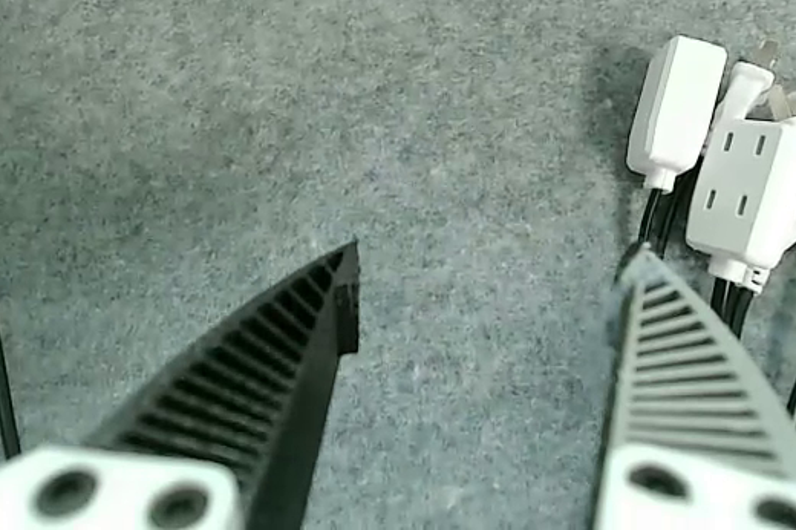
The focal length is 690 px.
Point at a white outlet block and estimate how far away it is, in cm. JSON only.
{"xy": [753, 176], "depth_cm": 23.2}
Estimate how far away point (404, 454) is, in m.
0.237
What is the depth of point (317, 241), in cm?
26.3
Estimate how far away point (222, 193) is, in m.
0.272
